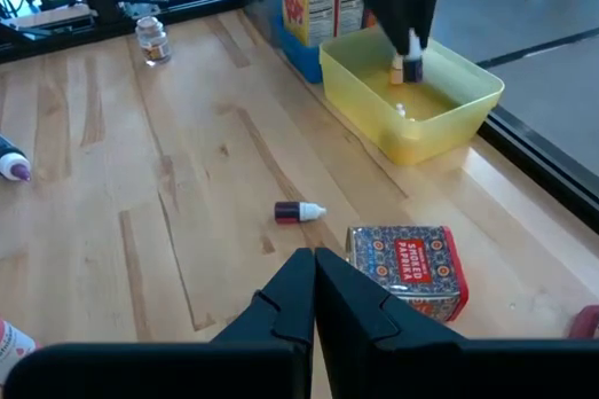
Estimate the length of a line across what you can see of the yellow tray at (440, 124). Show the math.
Actual size ≈ 20.2 cm
Opposite edges: (321, 47), (472, 135)
Size in the image = √((472 − 321)² + (135 − 47)²) = 175 px
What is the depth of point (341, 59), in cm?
47.2
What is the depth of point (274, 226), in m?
0.362
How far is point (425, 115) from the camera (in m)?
0.453
